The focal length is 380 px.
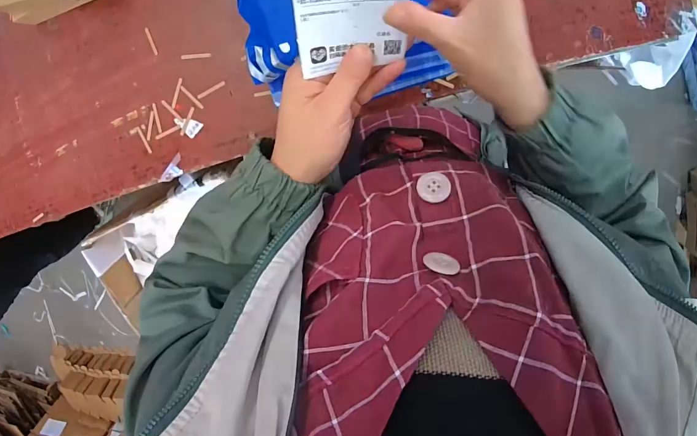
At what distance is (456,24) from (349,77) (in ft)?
0.278

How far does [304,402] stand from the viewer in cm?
18.9

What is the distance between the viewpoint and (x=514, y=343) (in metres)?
0.177

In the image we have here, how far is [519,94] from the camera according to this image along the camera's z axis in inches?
8.77

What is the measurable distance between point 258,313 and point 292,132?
13.3cm

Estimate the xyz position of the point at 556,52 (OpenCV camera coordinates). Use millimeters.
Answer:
(330, -237, 477)

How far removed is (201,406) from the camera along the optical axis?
0.588 ft

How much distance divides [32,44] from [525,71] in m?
0.796

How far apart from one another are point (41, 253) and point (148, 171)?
3.387ft

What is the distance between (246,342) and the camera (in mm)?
193

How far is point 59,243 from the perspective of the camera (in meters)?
1.193

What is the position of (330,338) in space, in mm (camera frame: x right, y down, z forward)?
(-9, 69, 208)

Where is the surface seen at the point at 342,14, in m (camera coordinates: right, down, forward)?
(0.000, -0.134, 0.225)

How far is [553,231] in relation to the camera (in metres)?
0.228

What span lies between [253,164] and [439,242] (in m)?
0.153

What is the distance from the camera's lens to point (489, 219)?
0.235 meters

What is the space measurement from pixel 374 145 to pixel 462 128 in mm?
122

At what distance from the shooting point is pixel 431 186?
0.261 metres
